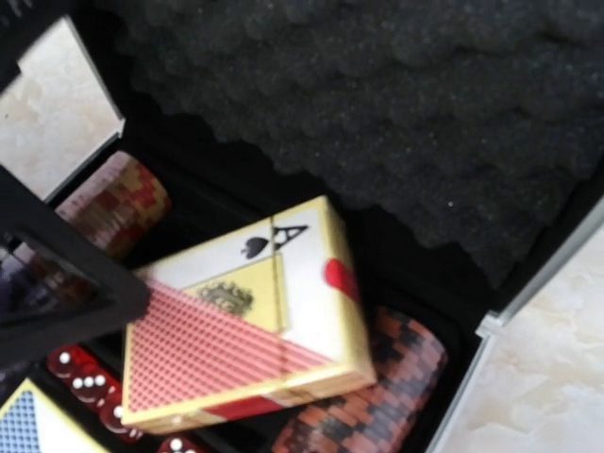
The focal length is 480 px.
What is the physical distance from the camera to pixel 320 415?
0.506 feet

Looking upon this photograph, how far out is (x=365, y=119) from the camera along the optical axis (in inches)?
5.46

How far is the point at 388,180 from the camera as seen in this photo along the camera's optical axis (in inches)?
6.39

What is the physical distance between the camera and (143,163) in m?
0.219

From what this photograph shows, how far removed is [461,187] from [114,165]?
0.152 metres

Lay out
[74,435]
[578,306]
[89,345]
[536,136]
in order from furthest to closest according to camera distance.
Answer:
[578,306], [89,345], [74,435], [536,136]

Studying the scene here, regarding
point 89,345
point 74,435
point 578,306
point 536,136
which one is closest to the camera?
point 536,136

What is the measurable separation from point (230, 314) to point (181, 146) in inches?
3.68

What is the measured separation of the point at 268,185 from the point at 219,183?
0.023 meters

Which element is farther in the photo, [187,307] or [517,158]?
[187,307]

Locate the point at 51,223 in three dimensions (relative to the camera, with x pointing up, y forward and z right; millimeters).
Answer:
(1, 142, -78)

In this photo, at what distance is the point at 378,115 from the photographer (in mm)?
133

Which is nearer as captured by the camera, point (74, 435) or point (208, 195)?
point (74, 435)

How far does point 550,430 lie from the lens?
187mm

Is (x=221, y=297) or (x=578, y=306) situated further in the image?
(x=578, y=306)

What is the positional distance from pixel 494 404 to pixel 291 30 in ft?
0.564

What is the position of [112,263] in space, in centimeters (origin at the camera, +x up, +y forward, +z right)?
(-1.3, 16.6, -6.6)

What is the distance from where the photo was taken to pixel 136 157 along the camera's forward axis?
0.727ft

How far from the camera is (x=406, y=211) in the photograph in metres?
0.172

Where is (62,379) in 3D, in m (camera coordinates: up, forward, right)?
(-0.063, 0.181, -0.096)

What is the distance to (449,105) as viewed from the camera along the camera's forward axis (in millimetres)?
112

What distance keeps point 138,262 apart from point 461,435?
0.160 meters

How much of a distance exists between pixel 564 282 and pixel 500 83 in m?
0.168
